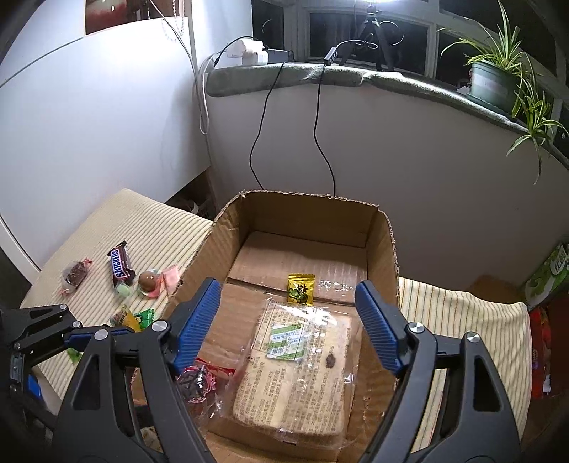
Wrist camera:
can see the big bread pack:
Yep
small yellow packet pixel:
(301, 289)
